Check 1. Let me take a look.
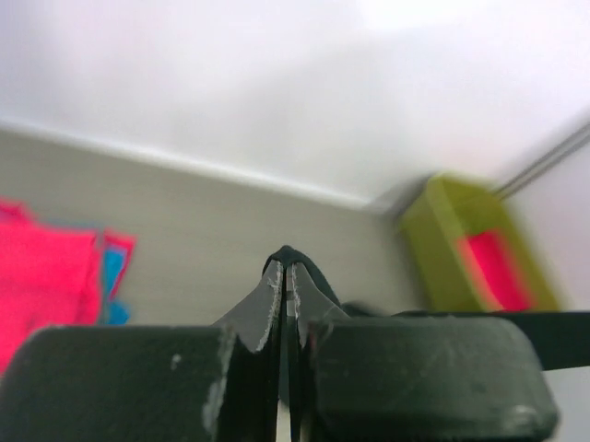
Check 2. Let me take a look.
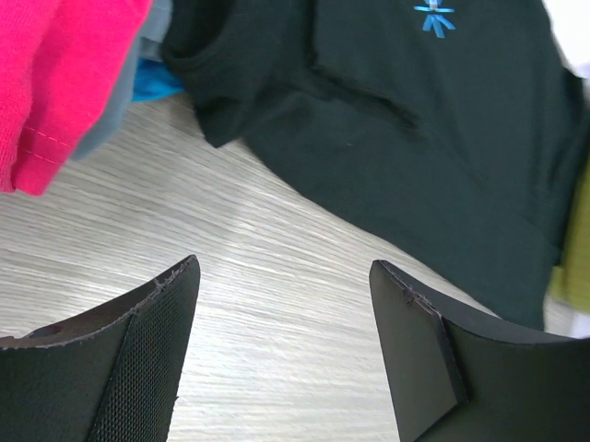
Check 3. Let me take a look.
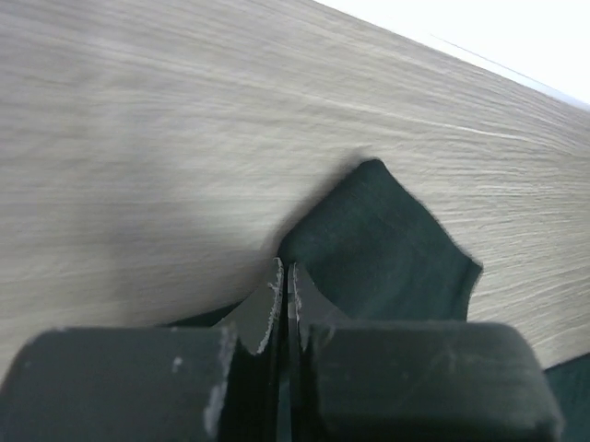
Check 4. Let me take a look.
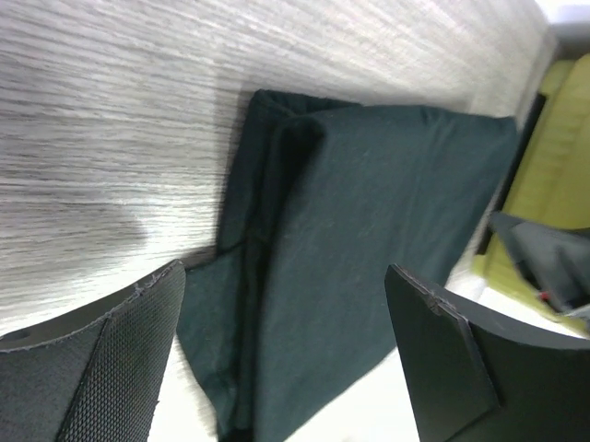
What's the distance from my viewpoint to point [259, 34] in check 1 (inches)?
Measured from the camera, point [259, 34] in check 1 is 22.3in away.

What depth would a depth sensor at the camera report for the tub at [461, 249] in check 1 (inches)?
The camera is separated from the tub at [461, 249] in check 1 by 28.7in.

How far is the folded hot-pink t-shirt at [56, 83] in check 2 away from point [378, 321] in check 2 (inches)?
In the real scene, the folded hot-pink t-shirt at [56, 83] in check 2 and point [378, 321] in check 2 are separated by 5.1in, point to point.

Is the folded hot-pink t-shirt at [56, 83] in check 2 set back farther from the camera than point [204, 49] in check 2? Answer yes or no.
no

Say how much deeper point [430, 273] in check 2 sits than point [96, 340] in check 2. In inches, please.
The camera's distance to point [430, 273] in check 2 is greater than its distance to point [96, 340] in check 2 by 12.2in.

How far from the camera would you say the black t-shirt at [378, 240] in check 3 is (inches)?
The distance from the camera to the black t-shirt at [378, 240] in check 3 is 7.0in.

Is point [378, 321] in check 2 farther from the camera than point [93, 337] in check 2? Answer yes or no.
yes

